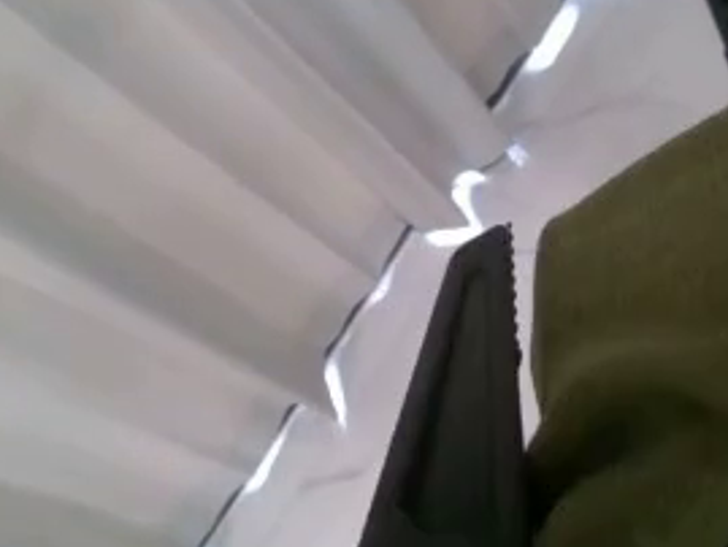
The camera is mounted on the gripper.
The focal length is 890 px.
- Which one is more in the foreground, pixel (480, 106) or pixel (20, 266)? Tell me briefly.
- Pixel (20, 266), it seems.
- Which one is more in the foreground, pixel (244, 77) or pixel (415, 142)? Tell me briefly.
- Pixel (244, 77), it seems.
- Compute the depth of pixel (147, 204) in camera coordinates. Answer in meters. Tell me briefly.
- 1.29 m from the camera.
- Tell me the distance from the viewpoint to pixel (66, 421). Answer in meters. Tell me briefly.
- Estimated at 1.33 m.
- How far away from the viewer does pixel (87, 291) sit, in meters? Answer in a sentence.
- The camera is 1.26 m from pixel (87, 291).
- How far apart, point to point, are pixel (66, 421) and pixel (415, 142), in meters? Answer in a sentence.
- They're about 0.70 m apart.
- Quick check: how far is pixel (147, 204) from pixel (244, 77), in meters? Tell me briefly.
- Just about 0.23 m.
